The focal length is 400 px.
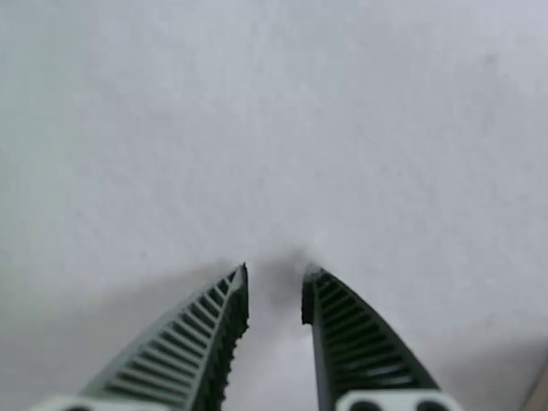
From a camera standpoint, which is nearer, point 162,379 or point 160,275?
point 162,379

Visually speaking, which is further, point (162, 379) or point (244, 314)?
point (244, 314)

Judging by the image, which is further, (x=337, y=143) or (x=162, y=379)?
(x=337, y=143)

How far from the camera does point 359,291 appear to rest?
0.434 feet

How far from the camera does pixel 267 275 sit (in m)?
0.13

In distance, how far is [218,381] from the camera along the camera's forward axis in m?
0.09

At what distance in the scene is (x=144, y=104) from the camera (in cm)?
12.3

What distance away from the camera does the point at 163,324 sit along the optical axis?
10.0cm

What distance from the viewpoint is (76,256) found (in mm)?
133

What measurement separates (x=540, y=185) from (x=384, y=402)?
90mm

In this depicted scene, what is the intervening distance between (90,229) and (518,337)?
0.14 meters

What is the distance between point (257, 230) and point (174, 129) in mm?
41

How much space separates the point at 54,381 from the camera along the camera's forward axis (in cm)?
14.2

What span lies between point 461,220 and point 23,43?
0.474 ft

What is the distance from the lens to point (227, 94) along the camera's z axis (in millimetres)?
122

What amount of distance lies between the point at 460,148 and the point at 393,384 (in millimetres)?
74

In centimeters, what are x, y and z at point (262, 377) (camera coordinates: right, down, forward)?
(-0.4, 5.8, 13.8)

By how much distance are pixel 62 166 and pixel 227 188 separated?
0.05m

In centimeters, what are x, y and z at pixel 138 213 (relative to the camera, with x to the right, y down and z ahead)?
(-4.4, 0.3, 13.0)

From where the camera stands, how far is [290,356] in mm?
136

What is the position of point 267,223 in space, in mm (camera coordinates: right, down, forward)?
(-2, 6, 129)
